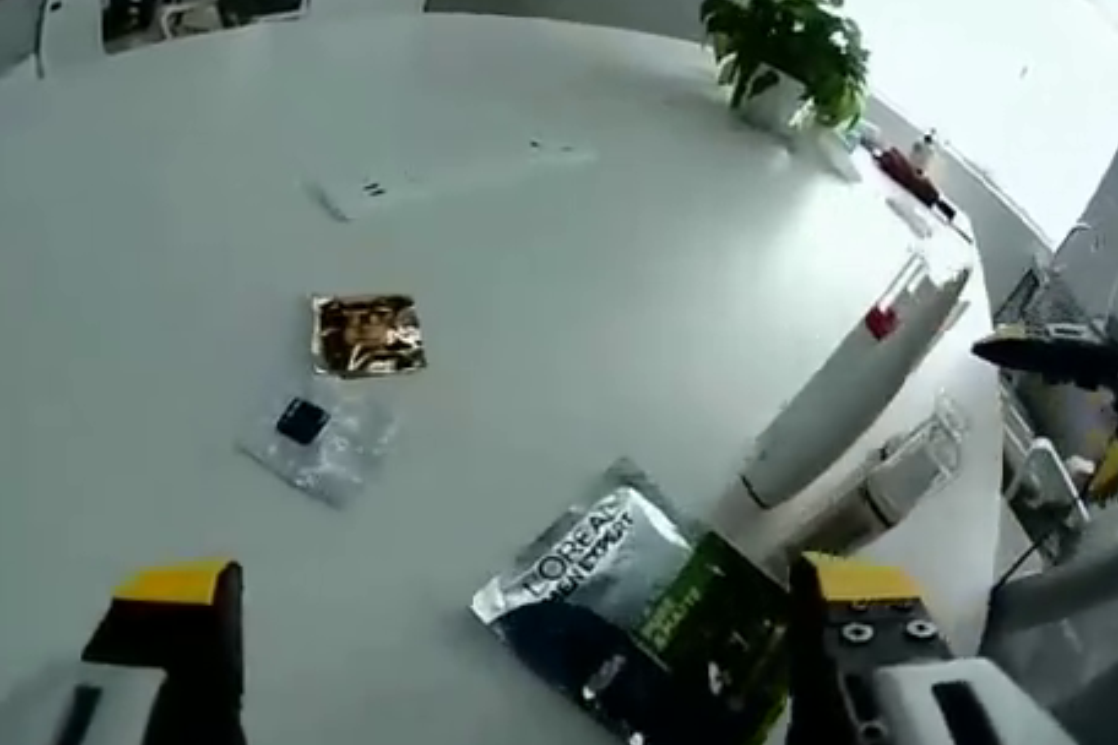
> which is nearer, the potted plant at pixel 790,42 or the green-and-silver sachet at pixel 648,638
green-and-silver sachet
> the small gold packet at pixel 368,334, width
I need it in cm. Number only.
6.2
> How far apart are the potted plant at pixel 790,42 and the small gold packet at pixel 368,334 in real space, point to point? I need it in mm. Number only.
893
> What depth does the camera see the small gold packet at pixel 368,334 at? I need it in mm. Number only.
286
